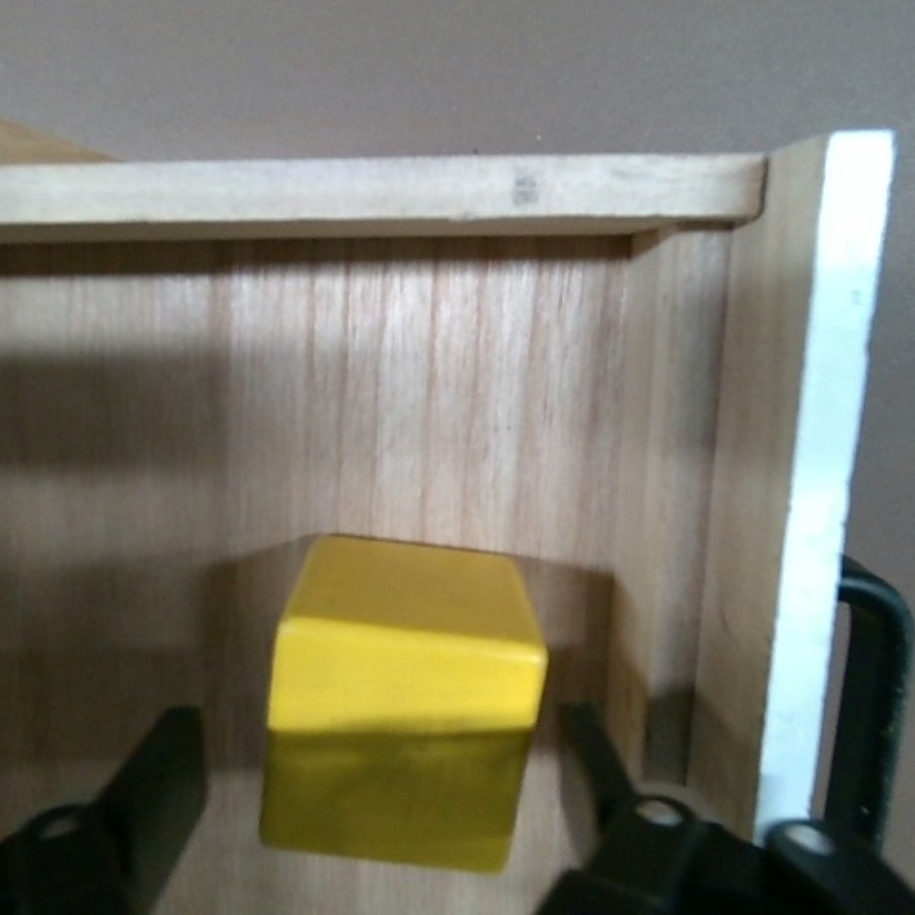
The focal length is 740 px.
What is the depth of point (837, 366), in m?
0.10
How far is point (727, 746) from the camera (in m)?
0.13
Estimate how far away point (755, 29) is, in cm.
25.5
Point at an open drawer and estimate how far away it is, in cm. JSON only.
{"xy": [389, 401], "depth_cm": 17.3}
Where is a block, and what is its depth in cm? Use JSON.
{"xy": [403, 700], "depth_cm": 13.8}
